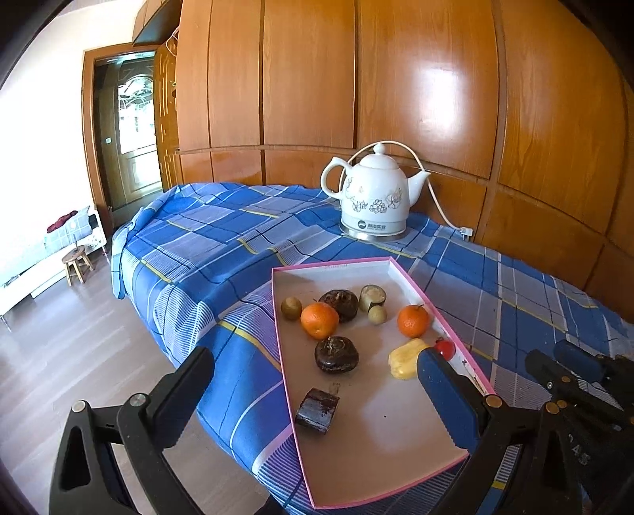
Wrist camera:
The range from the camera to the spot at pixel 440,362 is 86 mm.
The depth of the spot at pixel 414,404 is 201 mm.
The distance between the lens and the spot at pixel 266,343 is 263 mm.
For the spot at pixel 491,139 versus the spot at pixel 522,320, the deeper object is the spot at pixel 491,139.
